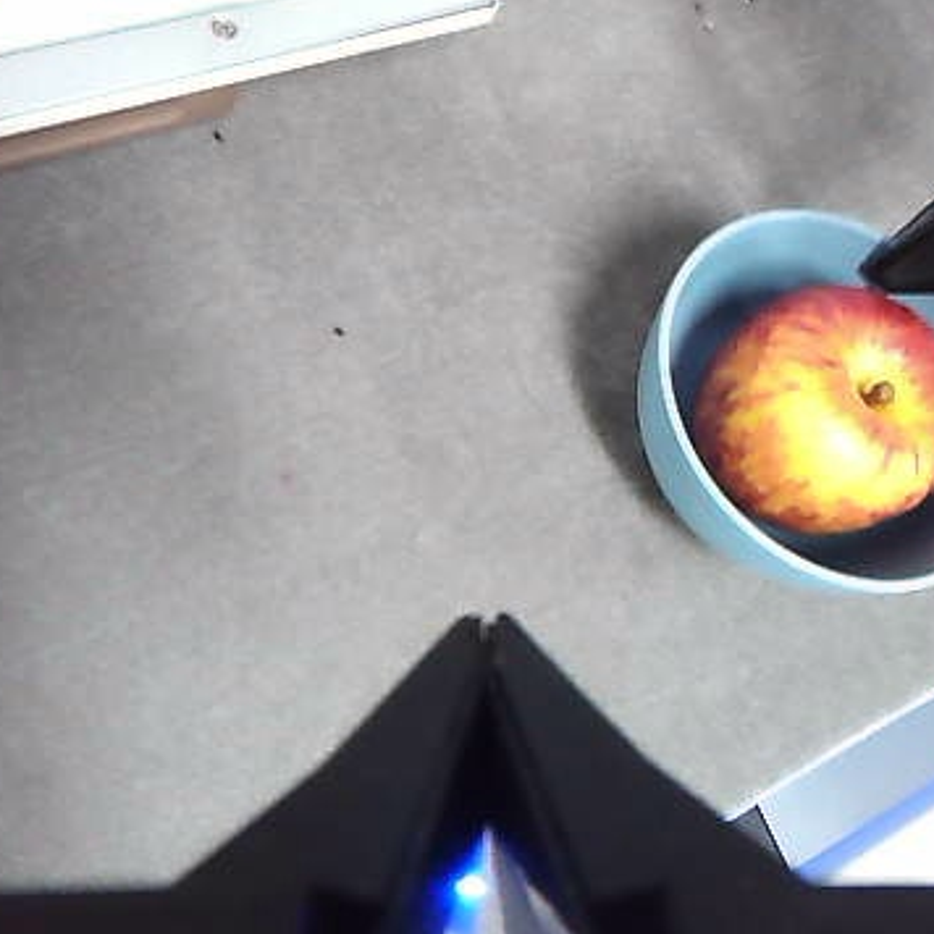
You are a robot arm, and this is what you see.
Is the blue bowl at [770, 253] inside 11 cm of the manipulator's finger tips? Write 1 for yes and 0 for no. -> 0
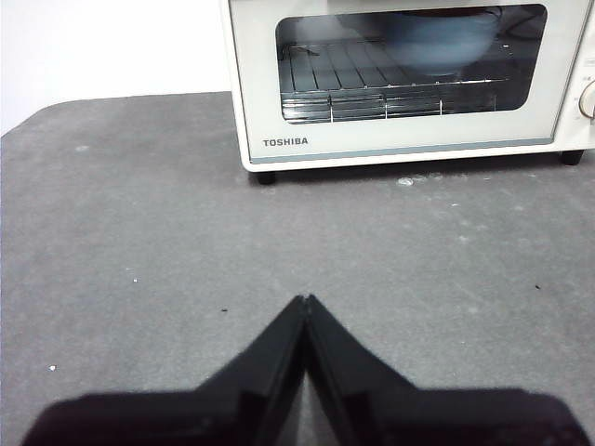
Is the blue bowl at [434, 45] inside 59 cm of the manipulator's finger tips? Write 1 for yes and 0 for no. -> 1
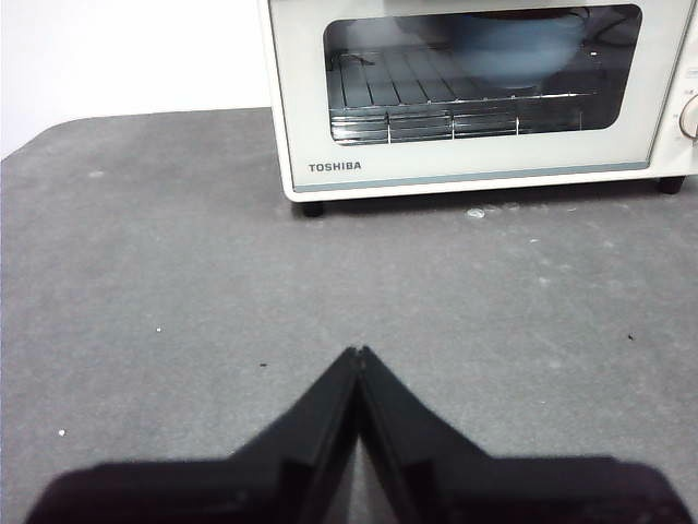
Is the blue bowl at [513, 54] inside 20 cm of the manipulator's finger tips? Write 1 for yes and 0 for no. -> 0
